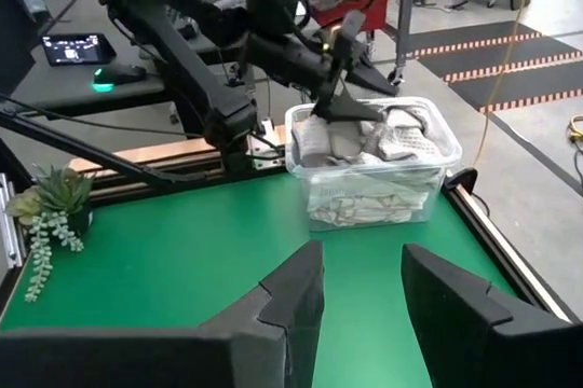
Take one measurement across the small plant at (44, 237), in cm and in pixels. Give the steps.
Actual size ≈ 19.9 cm
Endpoints: (38, 295), (53, 167)
Apparent size = √((53 − 38)² + (295 − 167)²) = 129 px
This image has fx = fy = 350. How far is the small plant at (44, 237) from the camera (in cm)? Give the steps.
Distance = focal length × actual size / apparent size = 350 × 19.9 / 129 = 54.0 cm
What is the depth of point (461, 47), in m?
3.421
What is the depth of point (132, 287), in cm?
52.6
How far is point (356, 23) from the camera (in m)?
0.417
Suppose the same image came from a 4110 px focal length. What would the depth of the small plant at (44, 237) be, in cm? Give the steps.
Distance = focal length × actual size / apparent size = 4110 × 19.9 / 129 = 634.0 cm
